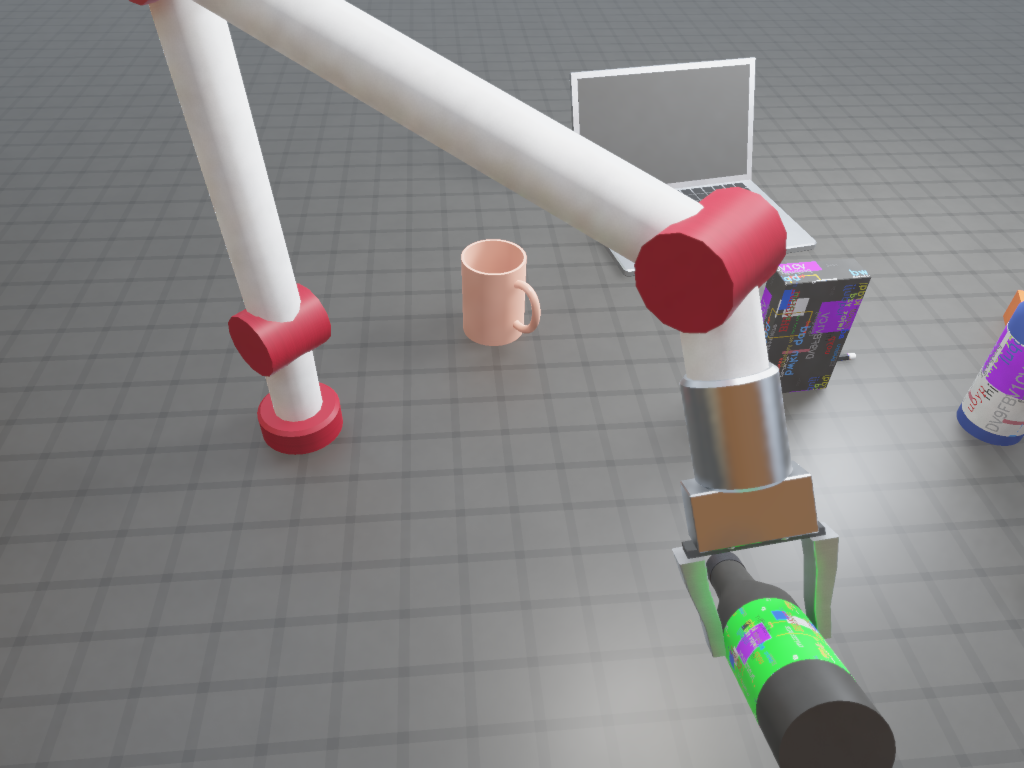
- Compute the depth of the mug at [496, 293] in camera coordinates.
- 88.8 cm
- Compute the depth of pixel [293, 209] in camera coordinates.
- 117.6 cm
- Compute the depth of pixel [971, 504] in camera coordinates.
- 77.1 cm
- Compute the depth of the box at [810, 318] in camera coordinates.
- 81.4 cm
